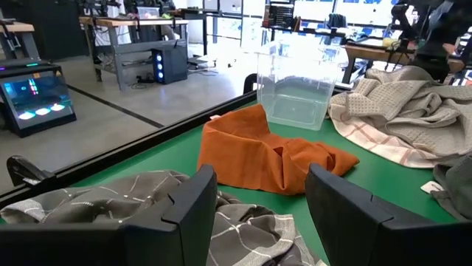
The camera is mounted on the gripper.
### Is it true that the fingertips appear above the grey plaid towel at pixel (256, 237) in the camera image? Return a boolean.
true

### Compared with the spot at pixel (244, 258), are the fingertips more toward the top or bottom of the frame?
top

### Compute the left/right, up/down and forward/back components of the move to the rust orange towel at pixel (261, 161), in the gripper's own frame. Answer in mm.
right 22 millimeters, then down 96 millimeters, then forward 211 millimeters

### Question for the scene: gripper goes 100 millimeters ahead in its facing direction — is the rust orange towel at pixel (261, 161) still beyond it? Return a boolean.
true

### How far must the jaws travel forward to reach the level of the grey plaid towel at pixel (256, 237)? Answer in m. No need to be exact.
0.09 meters

